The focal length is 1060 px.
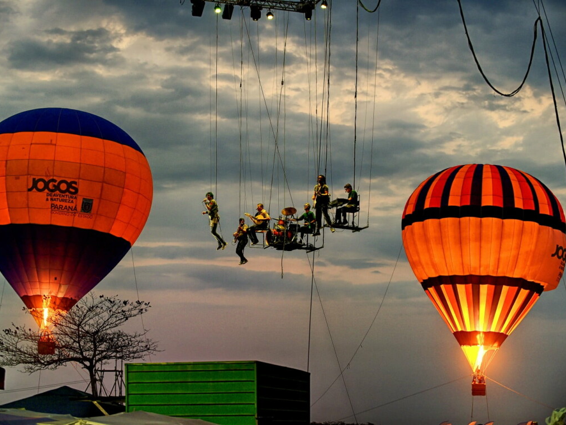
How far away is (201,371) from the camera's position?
82.3ft

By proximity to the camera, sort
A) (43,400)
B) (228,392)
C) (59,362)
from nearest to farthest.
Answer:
(228,392)
(43,400)
(59,362)

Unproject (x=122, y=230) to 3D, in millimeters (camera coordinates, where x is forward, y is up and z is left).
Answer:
(41153, -707, 6261)

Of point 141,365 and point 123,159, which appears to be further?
point 123,159

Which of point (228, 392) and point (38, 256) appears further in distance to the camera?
point (38, 256)

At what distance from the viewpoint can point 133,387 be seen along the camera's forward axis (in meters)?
25.4

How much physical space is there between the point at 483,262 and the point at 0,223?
1805cm

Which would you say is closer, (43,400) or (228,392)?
(228,392)

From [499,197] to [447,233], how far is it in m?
2.32

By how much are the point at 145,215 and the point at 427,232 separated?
37.1 feet

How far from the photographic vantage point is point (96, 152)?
39957 mm

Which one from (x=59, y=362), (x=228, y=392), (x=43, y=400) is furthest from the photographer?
(x=59, y=362)

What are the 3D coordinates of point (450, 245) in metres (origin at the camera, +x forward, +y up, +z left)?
(39.66, -1.22, -6.24)

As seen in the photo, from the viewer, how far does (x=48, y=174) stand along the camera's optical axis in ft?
129

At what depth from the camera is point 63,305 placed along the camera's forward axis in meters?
39.5

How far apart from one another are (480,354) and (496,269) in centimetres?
340

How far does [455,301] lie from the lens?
40323 millimetres

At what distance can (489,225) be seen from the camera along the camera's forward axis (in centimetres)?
3921

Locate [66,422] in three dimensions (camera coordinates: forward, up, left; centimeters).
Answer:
(2011, -399, 411)

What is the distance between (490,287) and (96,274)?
14918 mm

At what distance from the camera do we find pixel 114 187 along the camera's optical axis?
40.4 meters

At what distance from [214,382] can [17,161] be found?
58.2 ft

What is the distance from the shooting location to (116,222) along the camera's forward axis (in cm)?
4075
